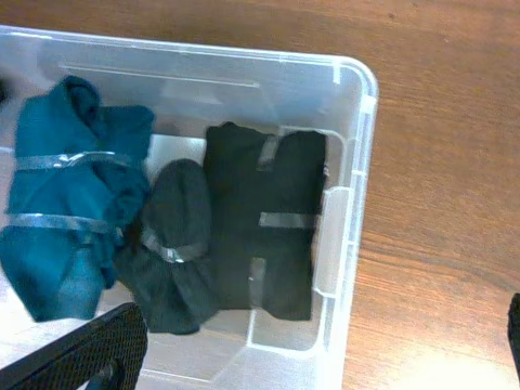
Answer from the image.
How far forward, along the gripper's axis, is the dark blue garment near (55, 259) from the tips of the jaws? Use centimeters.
Approximately 20cm.
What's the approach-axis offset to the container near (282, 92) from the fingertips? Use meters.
I'd say 0.26m.
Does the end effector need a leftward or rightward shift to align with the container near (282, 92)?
Left, I think.
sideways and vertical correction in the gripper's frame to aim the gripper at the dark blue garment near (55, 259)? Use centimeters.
The gripper should go 24cm left and 12cm down.
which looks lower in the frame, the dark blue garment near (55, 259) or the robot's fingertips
In the frame, the robot's fingertips appear lower than the dark blue garment near (55, 259).
